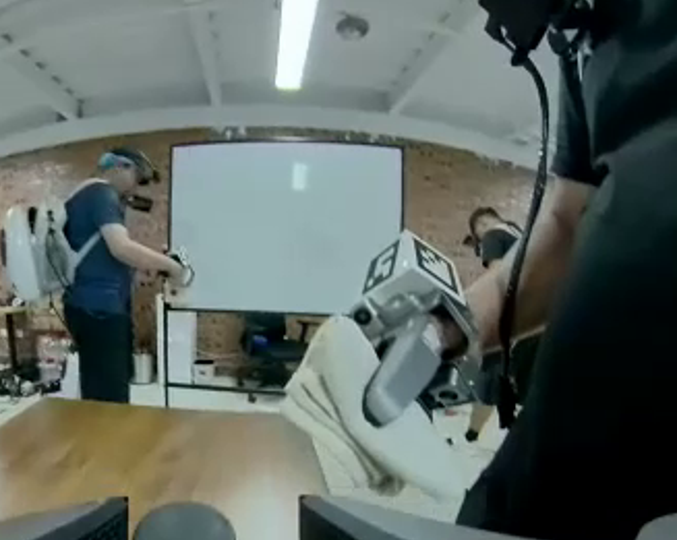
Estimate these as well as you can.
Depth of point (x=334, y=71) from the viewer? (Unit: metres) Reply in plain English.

The photo places point (x=334, y=71) at a depth of 2.93 m.

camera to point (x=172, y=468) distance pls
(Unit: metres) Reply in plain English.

In camera coordinates, point (x=172, y=468) has a depth of 0.34 m.

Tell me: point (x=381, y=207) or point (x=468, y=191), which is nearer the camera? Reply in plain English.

Of point (x=381, y=207) and point (x=468, y=191), the camera is closer to point (x=381, y=207).

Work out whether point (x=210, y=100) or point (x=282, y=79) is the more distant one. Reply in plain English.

Looking at point (x=210, y=100) and point (x=282, y=79), the one further back is point (x=210, y=100).

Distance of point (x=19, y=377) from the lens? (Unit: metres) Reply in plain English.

The scene depth at point (x=19, y=377) is 1.62 m.

